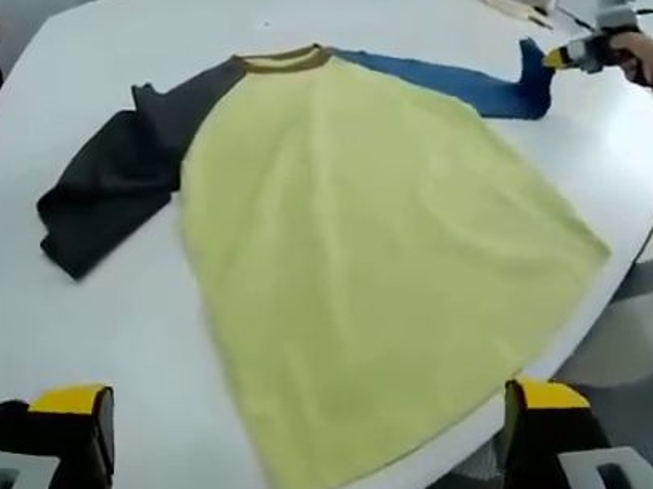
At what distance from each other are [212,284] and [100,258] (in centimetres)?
9.0

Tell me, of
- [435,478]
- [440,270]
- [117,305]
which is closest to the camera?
[435,478]

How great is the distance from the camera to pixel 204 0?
550 millimetres

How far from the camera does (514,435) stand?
2.93 inches

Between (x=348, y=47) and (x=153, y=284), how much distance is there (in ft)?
1.393

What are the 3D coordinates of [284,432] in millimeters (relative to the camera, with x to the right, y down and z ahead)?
(-21, 103, 166)

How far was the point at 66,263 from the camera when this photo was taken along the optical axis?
0.192 meters

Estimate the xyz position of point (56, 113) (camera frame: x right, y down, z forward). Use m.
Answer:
(-0.327, -0.160, 0.296)

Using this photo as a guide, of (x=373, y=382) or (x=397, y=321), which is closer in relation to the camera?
(x=373, y=382)

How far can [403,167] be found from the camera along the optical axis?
29.1 centimetres

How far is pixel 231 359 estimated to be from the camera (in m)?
0.184

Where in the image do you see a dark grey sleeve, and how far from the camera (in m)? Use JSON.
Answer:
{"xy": [114, 181], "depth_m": 0.233}

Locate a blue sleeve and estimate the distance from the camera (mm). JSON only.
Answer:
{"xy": [458, 80], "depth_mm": 411}

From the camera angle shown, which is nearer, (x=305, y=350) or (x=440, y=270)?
(x=305, y=350)

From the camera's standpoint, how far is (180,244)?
0.223 m

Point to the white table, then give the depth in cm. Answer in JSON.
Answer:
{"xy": [103, 61], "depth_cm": 37.2}

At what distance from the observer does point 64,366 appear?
16.0 centimetres

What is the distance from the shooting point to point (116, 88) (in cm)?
32.8

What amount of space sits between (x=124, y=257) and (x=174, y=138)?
0.392ft

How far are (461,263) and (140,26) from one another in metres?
0.634
